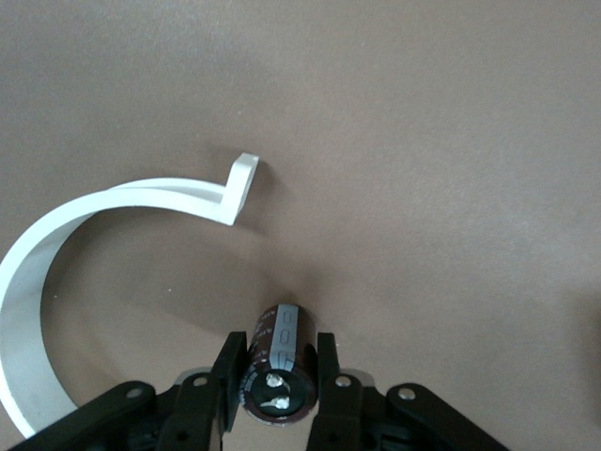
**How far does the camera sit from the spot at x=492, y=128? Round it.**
Around 15 centimeters

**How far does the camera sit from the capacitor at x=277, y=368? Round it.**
Around 13 centimeters

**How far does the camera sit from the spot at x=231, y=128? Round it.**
Around 15 centimeters

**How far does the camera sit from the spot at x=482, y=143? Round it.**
Around 15 centimeters

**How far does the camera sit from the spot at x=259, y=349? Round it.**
Around 14 centimeters

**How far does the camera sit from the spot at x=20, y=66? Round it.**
Around 15 centimeters

